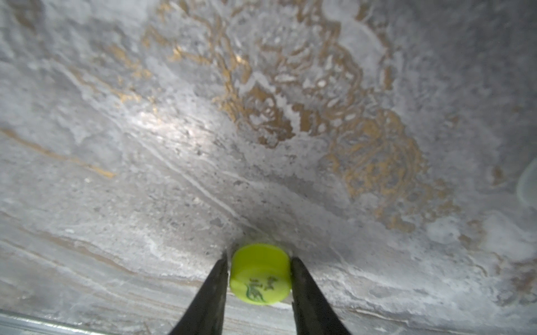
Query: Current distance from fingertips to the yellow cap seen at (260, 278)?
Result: 1.4cm
